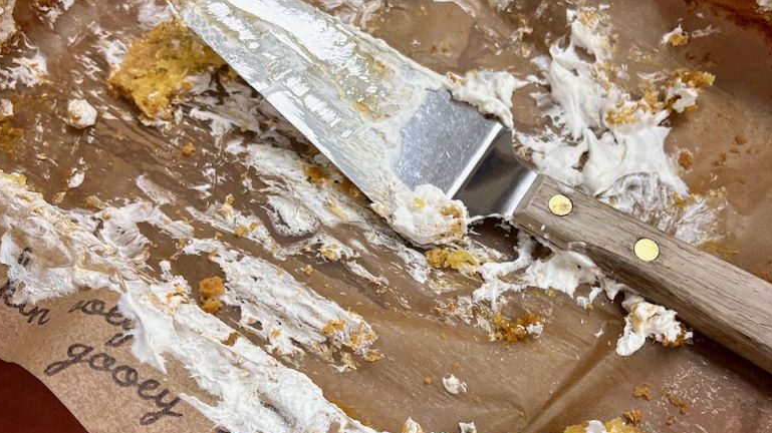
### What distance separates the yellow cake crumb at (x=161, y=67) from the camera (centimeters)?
It's 33.1 centimetres away.

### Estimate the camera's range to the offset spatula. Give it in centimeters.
30.6 centimetres, roughly.

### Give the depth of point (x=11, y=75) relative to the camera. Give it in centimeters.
32.0 centimetres, roughly.

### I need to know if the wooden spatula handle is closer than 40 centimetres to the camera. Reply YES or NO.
YES

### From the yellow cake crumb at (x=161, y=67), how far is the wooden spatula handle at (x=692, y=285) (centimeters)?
Close to 18.9 centimetres.

